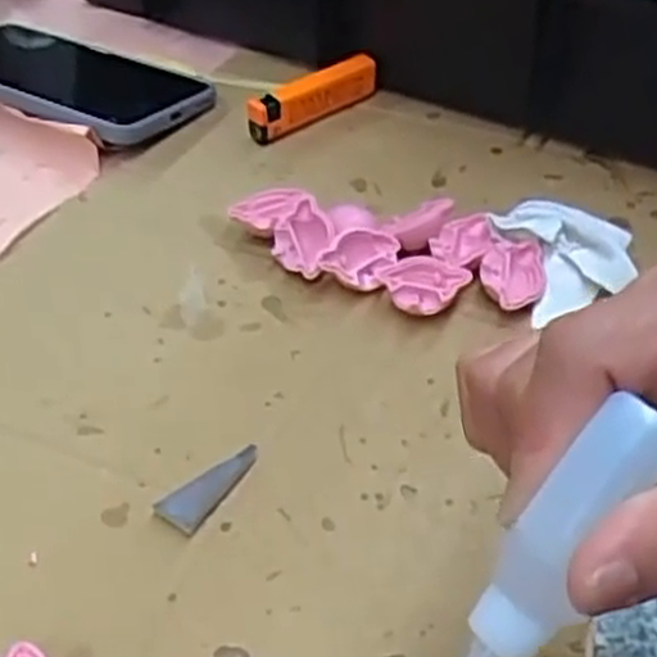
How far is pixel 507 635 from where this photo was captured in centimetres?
21.1

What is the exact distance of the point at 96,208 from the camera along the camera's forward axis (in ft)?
1.541

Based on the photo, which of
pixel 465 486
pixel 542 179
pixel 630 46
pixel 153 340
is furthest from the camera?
pixel 542 179

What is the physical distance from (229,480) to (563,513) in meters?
0.165

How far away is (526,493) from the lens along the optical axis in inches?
8.33

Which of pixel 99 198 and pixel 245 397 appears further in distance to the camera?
pixel 99 198

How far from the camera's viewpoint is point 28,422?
0.377 metres

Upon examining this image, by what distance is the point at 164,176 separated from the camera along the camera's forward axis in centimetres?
48.7

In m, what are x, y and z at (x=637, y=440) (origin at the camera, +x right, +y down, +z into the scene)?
(0.063, 0.023, 0.200)

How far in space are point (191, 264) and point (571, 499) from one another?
265mm

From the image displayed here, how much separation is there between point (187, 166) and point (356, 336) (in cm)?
14.2

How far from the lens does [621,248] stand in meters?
0.433

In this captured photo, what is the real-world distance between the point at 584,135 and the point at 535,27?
7.0cm

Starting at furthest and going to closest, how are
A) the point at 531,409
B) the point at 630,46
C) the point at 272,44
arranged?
the point at 272,44
the point at 630,46
the point at 531,409

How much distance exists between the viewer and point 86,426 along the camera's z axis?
0.373m

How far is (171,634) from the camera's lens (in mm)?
314

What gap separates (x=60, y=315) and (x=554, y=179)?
0.252 metres

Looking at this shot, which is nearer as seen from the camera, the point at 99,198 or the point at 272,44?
the point at 99,198

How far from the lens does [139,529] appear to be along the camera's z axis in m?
0.341

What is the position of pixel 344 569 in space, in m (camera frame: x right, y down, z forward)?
(0.005, 0.081, 0.331)

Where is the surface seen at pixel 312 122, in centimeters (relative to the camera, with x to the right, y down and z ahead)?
(-0.9, -11.0, 52.4)

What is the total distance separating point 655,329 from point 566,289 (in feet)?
0.736

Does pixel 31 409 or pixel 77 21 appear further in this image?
pixel 77 21
